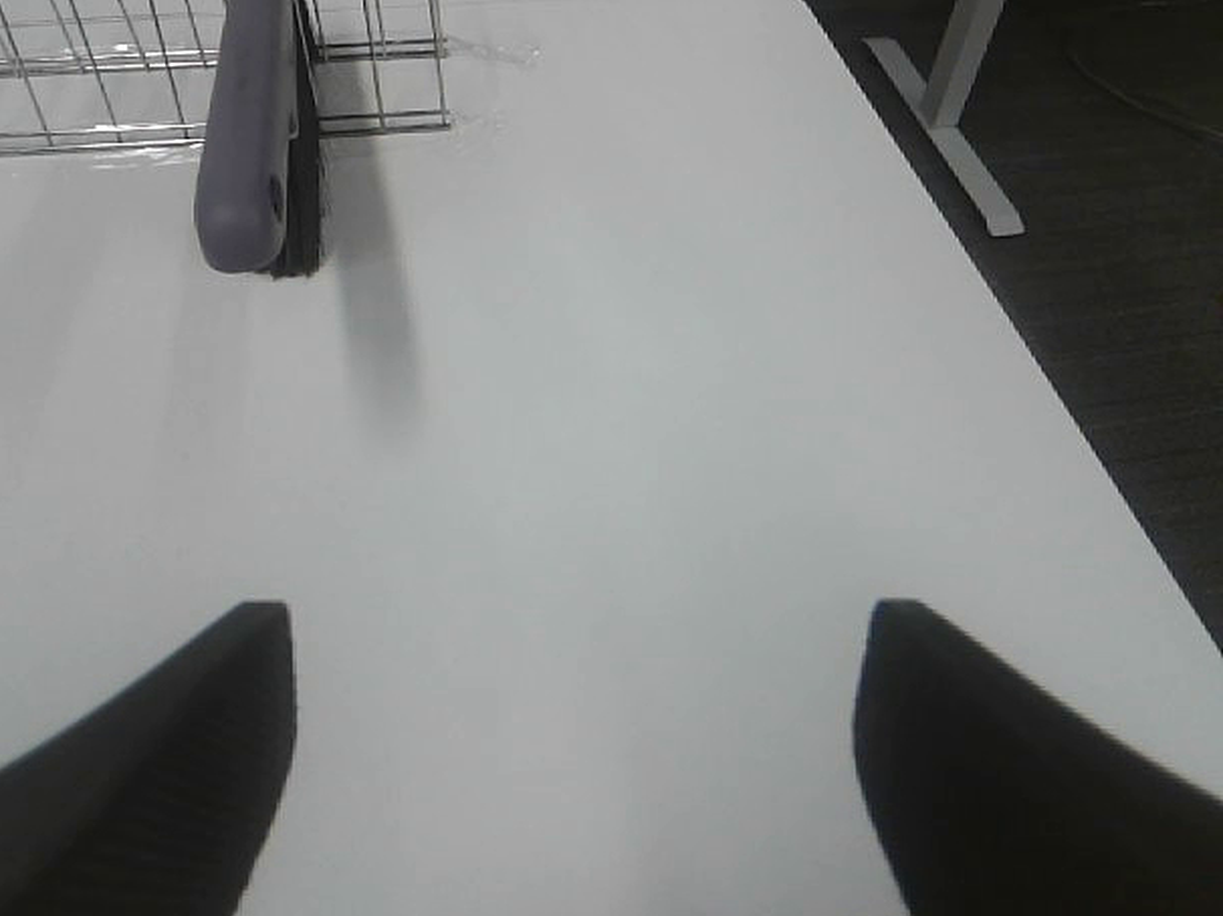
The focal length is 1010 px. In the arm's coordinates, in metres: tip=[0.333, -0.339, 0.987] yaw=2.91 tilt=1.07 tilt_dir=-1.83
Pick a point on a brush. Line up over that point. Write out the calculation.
Brush: at (257, 124)
Where the gripper would land: below the image
Error right in the image ≈ -0.105 m
Error up in the image ≈ 0.263 m
Image right, in the arm's axes = (cos(yaw), sin(yaw)) = (cos(2.91), sin(2.91)) = (-0.973, 0.230)
Image up, in the arm's axes = (-sin(yaw), cos(yaw)) = (-0.230, -0.973)
Move = error right · image right + error up · image up = -0.105 · (-0.973, 0.230) + 0.263 · (-0.230, -0.973) = (0.042, -0.280) m
Goal = tip + move = (0.333, -0.339) + (0.042, -0.280) = (0.375, -0.619) m
Distance to move = √(0.042² + (-0.280)²) = 0.283 m
Lined up already (within 0.02 m)? 0.283 ≥ 0.02, so no
